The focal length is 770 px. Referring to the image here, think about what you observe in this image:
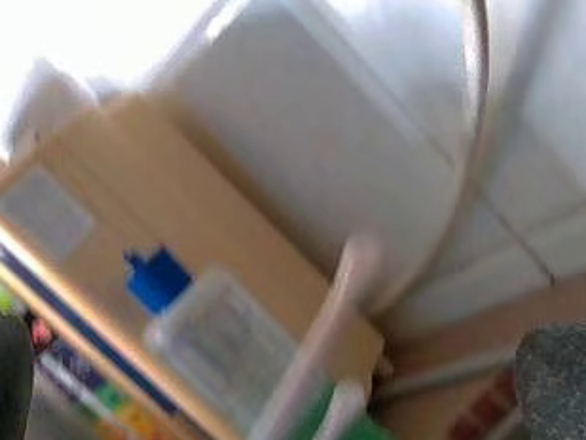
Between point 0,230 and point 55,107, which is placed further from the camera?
point 55,107

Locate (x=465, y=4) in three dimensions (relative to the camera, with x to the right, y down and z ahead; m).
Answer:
(0.077, -0.096, 0.362)

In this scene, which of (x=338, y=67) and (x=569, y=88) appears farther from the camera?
(x=338, y=67)

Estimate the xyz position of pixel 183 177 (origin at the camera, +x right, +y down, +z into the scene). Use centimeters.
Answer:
(-7.2, -2.7, 49.1)

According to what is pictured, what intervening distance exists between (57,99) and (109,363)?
26.2cm

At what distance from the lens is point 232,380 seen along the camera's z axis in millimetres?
385

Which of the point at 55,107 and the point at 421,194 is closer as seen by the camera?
the point at 421,194

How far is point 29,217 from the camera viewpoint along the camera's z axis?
41.3 centimetres

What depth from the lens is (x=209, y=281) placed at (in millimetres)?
389

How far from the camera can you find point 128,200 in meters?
0.456

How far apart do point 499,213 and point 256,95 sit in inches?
6.74

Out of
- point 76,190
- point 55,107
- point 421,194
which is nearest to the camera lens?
point 76,190

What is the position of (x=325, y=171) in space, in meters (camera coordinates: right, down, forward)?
(0.020, -0.031, 0.517)

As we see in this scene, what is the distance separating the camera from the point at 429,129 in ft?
1.530

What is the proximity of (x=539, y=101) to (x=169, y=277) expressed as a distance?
0.715 feet

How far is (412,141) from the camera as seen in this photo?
1.560 feet

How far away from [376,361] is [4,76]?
0.382 metres

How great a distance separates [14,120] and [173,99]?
0.608 ft

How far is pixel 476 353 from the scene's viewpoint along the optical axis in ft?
1.592

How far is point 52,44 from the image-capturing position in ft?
1.898

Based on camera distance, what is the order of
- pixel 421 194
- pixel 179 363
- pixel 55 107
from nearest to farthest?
pixel 179 363, pixel 421 194, pixel 55 107

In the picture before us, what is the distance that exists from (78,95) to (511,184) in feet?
1.093

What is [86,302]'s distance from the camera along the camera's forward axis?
0.414 m
